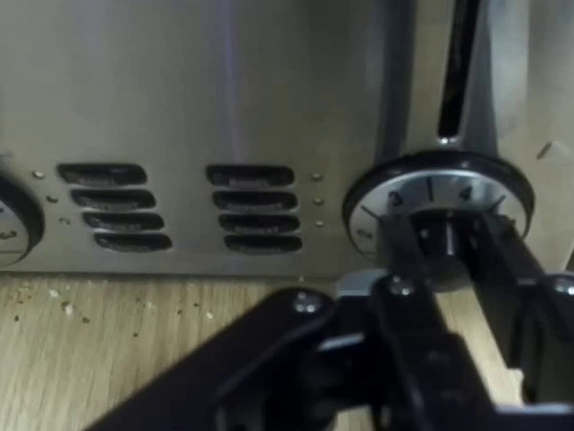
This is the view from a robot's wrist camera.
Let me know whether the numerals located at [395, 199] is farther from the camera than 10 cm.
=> Yes
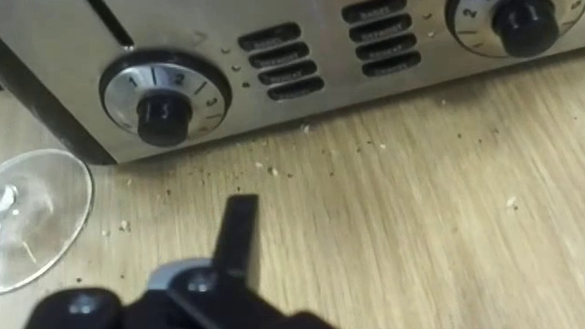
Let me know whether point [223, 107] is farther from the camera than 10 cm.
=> Yes
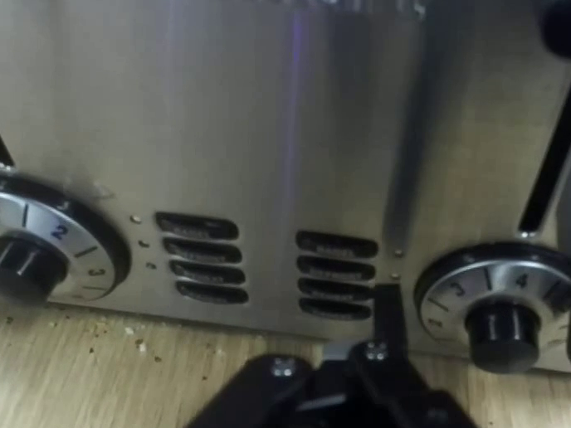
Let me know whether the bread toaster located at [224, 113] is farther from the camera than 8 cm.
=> Yes
